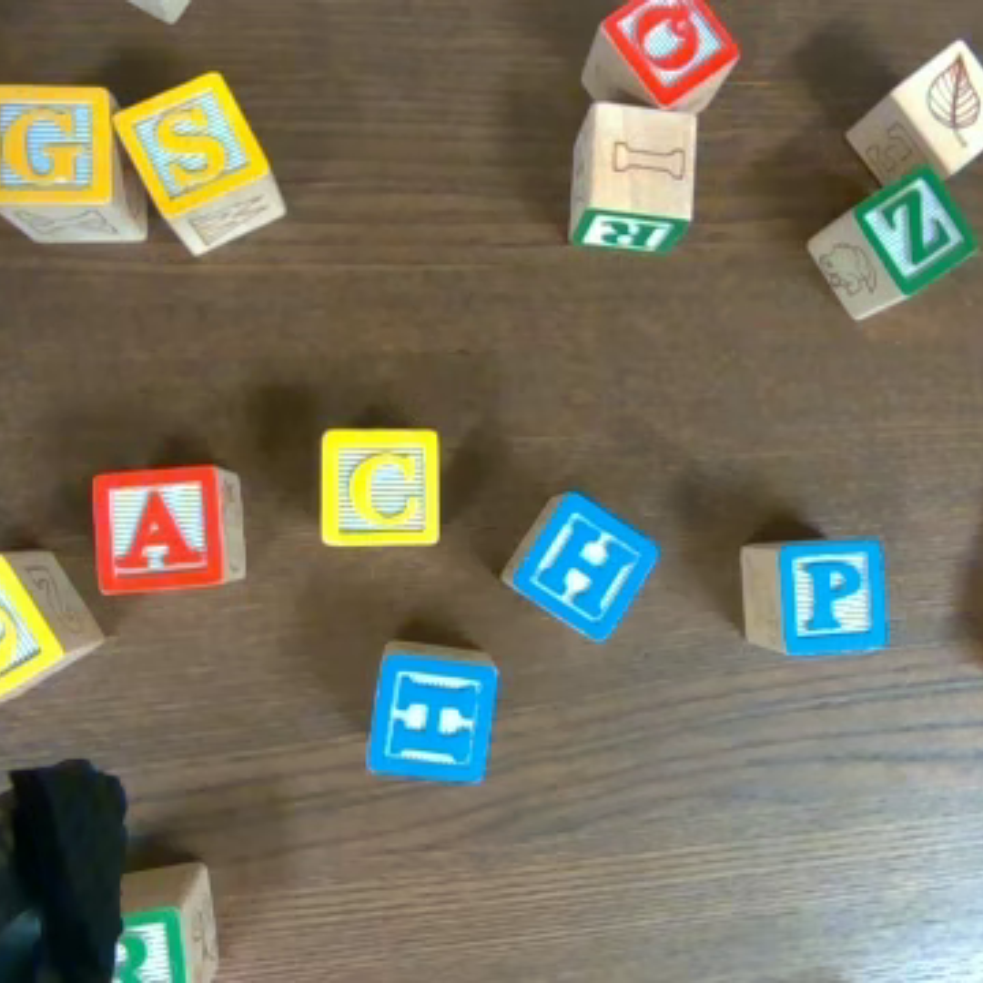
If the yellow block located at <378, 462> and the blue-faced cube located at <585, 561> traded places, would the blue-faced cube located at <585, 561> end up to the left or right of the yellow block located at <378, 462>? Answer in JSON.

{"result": "left"}

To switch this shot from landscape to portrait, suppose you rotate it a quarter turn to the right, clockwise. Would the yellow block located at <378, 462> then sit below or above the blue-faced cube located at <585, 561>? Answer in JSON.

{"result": "above"}

